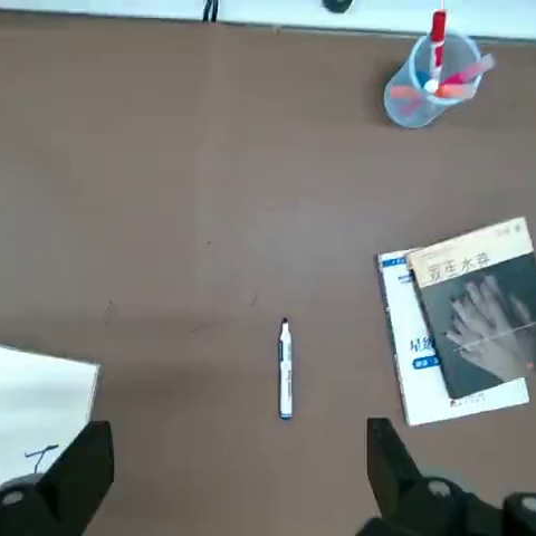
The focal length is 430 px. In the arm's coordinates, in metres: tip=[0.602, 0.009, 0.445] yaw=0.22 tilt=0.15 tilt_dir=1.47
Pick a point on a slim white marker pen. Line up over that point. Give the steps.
Slim white marker pen: at (284, 341)
Spot straight below the gripper: (247, 318)
Error right in the picture: about 0.049 m
Error up in the picture: about -0.032 m
Picture right, in the arm's axes = (cos(yaw), sin(yaw)) = (cos(0.22), sin(0.22)) = (0.976, 0.218)
Picture up, in the arm's axes = (-sin(yaw), cos(yaw)) = (-0.218, 0.976)
Move = error right * picture right + error up * picture up = 0.049 * (0.976, 0.218) + (-0.032) * (-0.218, 0.976) = (0.055, -0.021) m
Target = tip + move = (0.602, 0.009) + (0.055, -0.021) = (0.657, -0.012) m
Length of the move = sqrt(0.055^2 + (-0.021)^2) = 0.059 m
Already lined up (within 0.02 m)? 0.059 >= 0.02, so no
